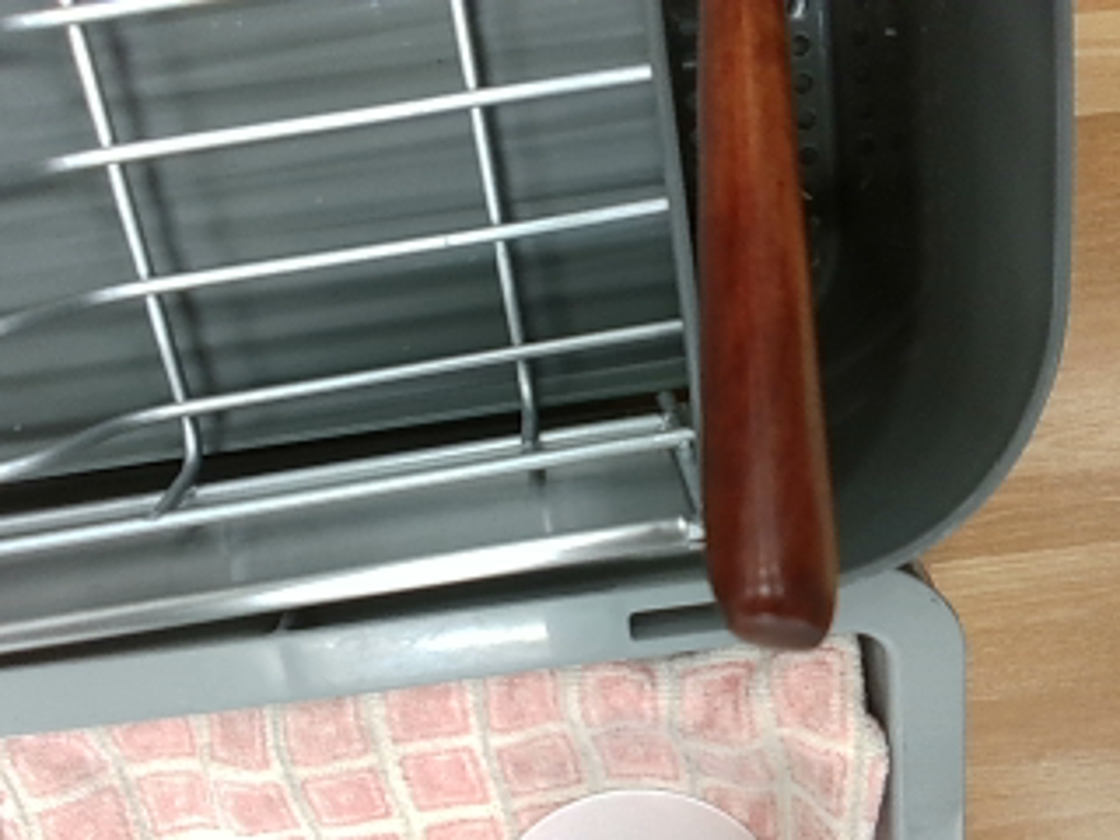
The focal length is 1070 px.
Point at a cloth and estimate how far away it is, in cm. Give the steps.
Position in the image: (768, 736)
Edges: (33, 738), (880, 738)
Size in pixels = 880 − 33 = 847 px
True size ≈ 18.4 cm
Distance from the camera = focal length × true size ÷ size in pixels = 1070 × 18.4 ÷ 847 = 23.2 cm
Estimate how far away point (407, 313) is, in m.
0.275
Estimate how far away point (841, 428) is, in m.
0.213
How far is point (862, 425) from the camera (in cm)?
20.6
